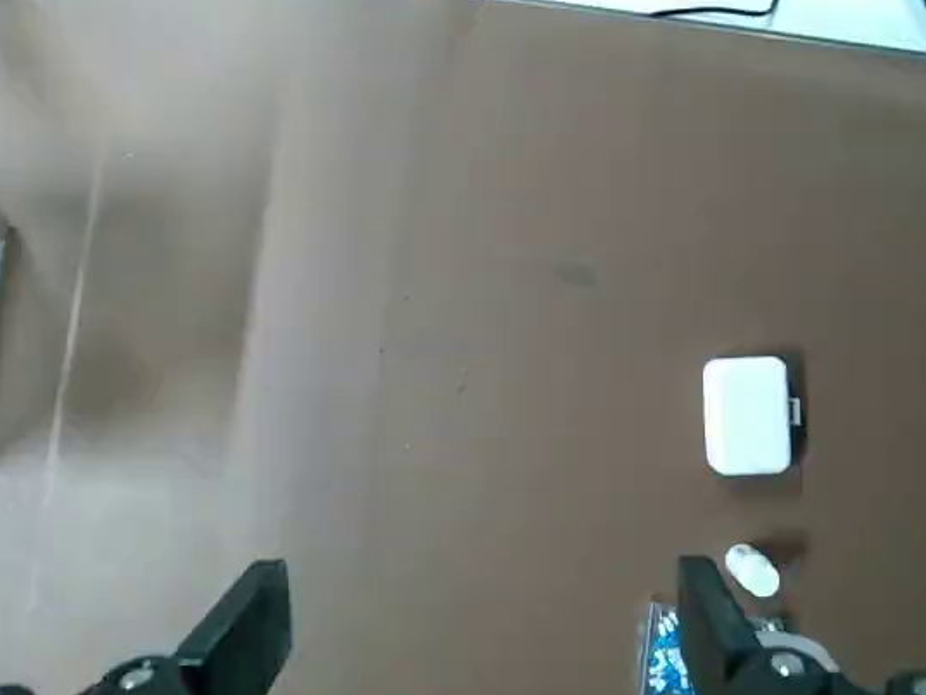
**Ignore everything else; how wide is the small white box? No need to be exact.**
The real-world width of the small white box is close to 0.08 meters.

**How far away does the small white box sit from the point where this was shot? No need to be exact.**
The small white box appears at a camera distance of 0.62 meters.

